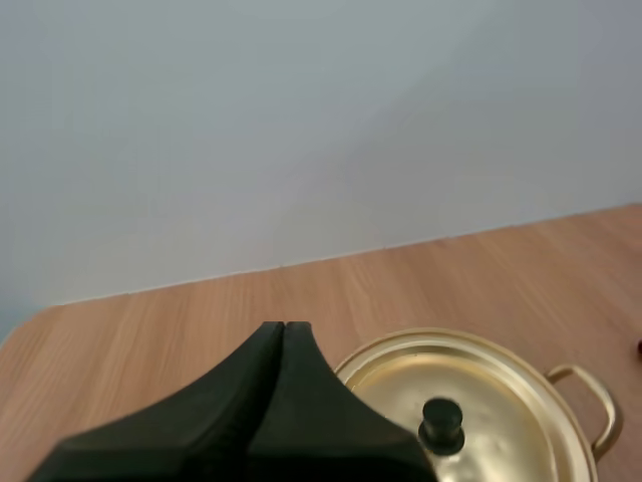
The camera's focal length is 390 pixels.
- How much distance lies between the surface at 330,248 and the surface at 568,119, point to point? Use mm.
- Around 325 mm.
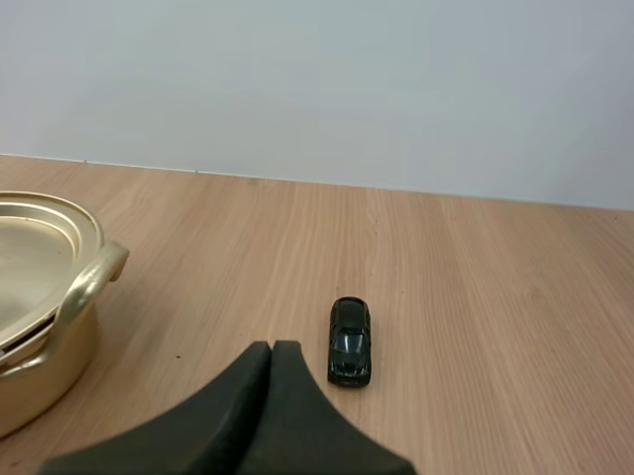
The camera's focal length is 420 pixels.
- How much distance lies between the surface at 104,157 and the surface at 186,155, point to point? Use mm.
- Around 104 mm.
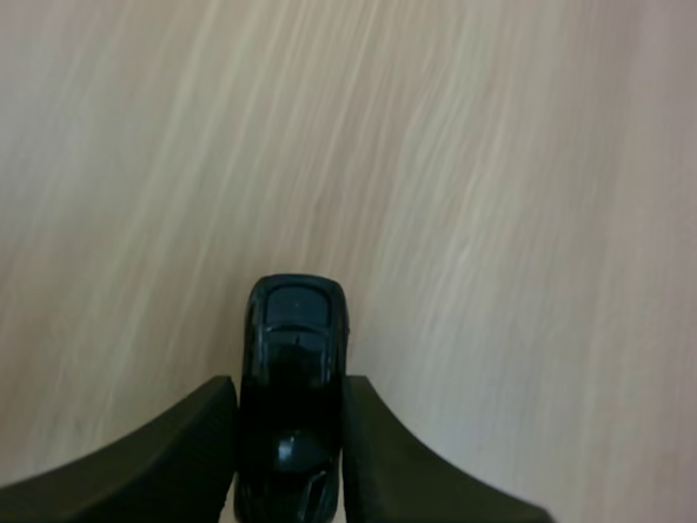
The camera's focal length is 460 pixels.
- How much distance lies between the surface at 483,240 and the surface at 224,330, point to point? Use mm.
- Around 93 mm.
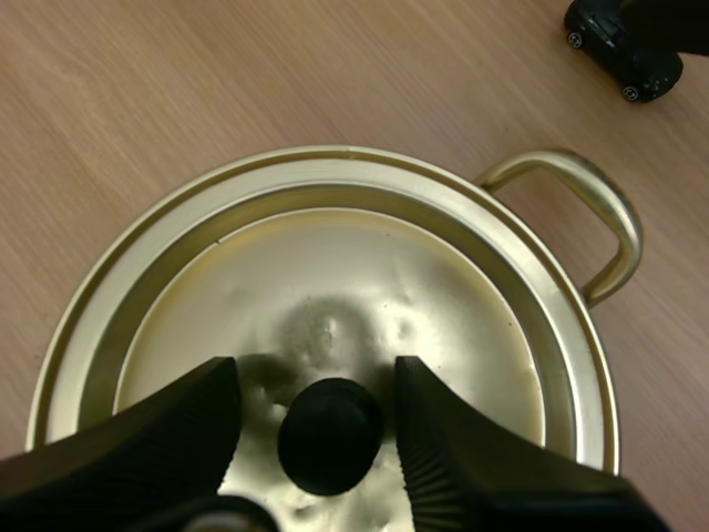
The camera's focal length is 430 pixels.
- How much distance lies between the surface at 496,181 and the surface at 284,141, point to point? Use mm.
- Around 120 mm.
